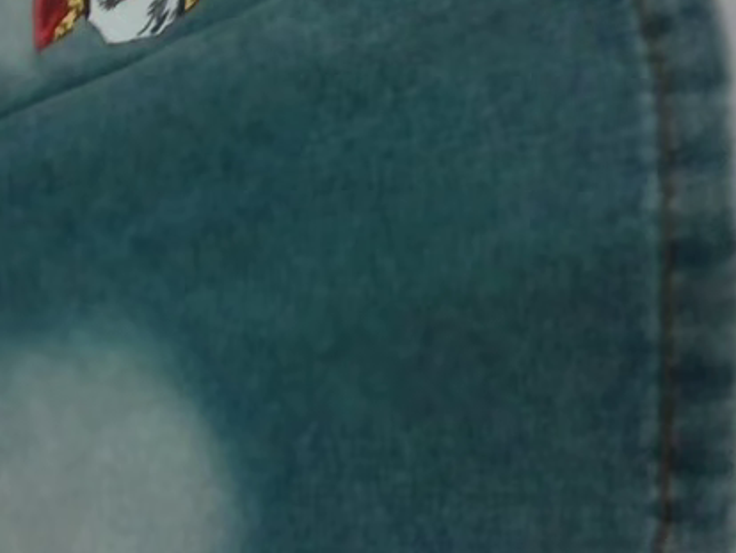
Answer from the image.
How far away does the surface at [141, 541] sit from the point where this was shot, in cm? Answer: 26.4 cm, roughly.
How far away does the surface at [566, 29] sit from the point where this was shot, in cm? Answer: 21.6 cm, roughly.
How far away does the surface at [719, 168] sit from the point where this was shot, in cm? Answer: 20.1 cm, roughly.
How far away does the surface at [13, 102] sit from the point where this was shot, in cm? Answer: 33.2 cm, roughly.
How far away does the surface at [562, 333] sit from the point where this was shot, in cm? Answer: 21.2 cm, roughly.
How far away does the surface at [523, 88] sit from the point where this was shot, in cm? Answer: 22.1 cm, roughly.
